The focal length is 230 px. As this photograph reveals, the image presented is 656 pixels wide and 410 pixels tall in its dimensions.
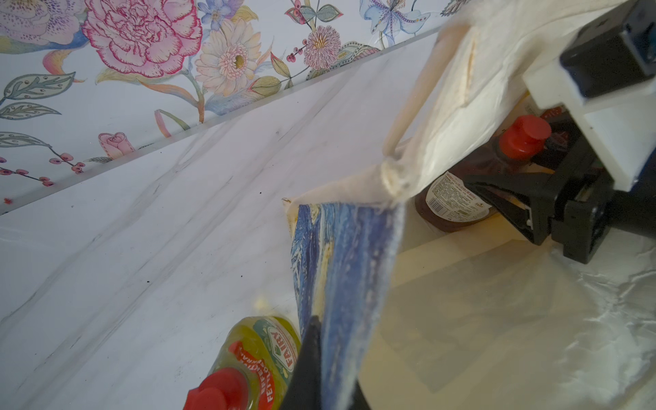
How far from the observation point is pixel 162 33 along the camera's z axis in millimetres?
344

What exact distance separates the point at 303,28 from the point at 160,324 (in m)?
0.519

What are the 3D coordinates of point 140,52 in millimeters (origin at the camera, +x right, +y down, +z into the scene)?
(-280, -209, 349)

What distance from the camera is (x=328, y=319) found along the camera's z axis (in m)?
0.085

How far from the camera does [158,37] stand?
0.344 meters

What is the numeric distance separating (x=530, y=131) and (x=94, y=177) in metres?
0.632

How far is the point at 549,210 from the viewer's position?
0.163m

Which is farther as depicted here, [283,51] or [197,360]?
[283,51]

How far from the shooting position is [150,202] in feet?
1.299

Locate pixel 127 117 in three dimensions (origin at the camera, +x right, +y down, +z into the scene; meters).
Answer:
(-0.348, -0.137, 0.406)

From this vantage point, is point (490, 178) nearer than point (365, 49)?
Yes

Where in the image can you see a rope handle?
(424, 92)

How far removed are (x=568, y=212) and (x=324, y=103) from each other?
0.406 metres

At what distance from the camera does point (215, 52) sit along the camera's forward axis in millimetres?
395

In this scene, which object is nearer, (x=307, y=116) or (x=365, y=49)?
(x=307, y=116)

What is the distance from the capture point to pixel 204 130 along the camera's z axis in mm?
449

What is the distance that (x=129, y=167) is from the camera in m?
0.422

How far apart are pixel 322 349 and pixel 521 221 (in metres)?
0.215
